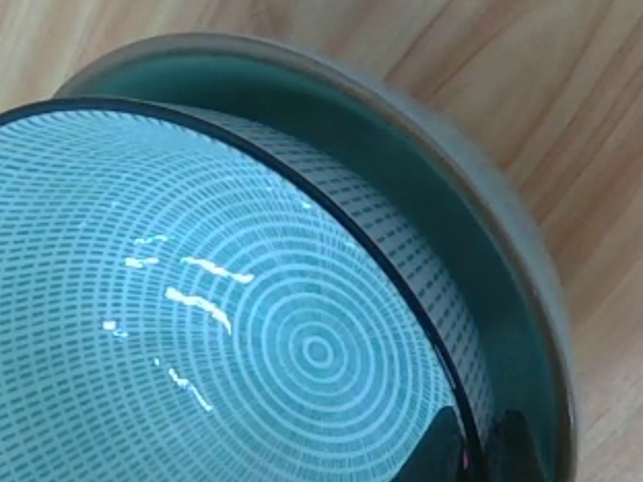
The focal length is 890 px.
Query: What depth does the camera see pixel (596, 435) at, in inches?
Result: Roughly 8.0 inches.
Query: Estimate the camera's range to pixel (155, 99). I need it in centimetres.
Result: Roughly 15.9 centimetres.
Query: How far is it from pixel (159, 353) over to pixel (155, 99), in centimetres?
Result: Roughly 5.5 centimetres.
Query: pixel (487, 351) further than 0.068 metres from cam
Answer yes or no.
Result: Yes.
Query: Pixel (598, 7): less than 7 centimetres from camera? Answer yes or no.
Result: No.
